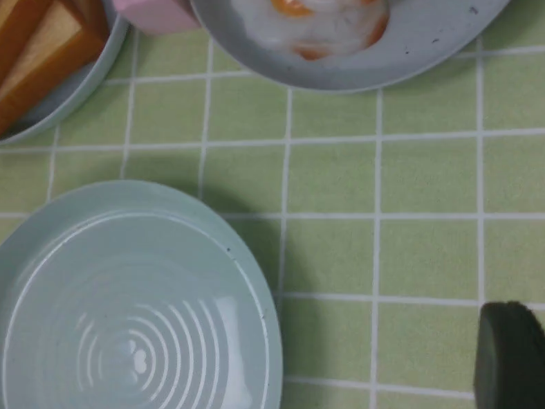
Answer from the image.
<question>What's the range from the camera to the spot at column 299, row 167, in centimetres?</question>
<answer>31.6 centimetres.</answer>
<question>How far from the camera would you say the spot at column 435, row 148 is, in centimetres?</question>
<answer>29.1 centimetres.</answer>
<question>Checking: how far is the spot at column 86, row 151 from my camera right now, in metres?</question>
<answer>0.367 metres.</answer>
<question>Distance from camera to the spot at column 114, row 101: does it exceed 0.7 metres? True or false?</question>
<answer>False.</answer>
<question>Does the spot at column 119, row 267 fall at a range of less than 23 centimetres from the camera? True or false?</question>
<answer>False.</answer>
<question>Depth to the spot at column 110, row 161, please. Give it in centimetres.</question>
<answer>36.0 centimetres.</answer>
